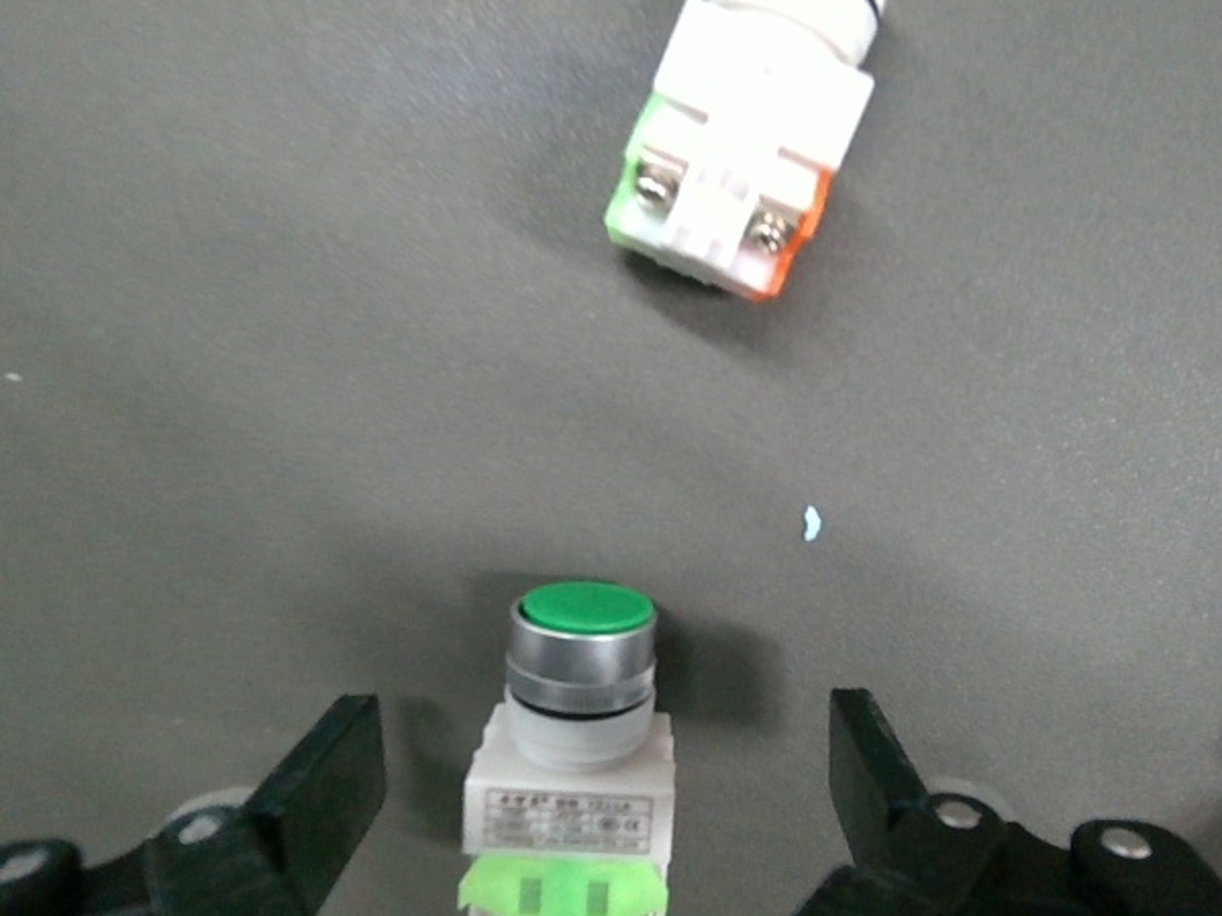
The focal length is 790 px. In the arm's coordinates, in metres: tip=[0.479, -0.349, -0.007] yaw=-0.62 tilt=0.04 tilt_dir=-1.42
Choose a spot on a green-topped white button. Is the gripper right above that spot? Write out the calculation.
Green-topped white button: at (582, 741)
Spot straight below the gripper: (609, 746)
Gap right in the picture ≈ -0.003 m
Gap up in the picture ≈ 0.014 m
Picture right, in the arm's axes = (cos(yaw), sin(yaw)) = (cos(-0.62), sin(-0.62)) = (0.814, -0.581)
Picture up, in the arm's axes = (-sin(yaw), cos(yaw)) = (0.581, 0.814)
Move = gap right * picture right + gap up * picture up = -0.003 * (0.814, -0.581) + 0.014 * (0.581, 0.814) = (0.006, 0.013) m
Goal = tip + move = (0.479, -0.349) + (0.006, 0.013) = (0.485, -0.336) m
Distance to move = sqrt(0.006^2 + 0.013^2) = 0.014 m
Lined up (within 0.02 m)? 0.014 < 0.02, so yes
